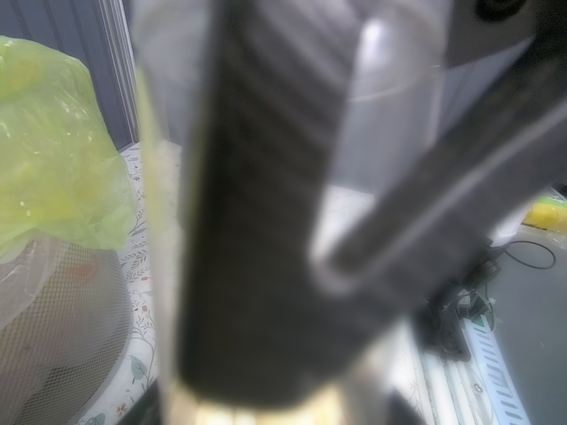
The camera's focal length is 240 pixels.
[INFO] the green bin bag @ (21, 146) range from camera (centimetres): 11.0
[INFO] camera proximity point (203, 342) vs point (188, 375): point (203, 342)
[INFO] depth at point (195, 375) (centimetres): 7.3
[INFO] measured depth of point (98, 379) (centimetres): 25.6
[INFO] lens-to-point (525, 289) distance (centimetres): 47.3
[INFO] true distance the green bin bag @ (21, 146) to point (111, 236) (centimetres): 8.7
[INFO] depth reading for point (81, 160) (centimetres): 14.3
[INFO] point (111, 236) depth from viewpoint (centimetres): 18.2
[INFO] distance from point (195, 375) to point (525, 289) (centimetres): 62.8
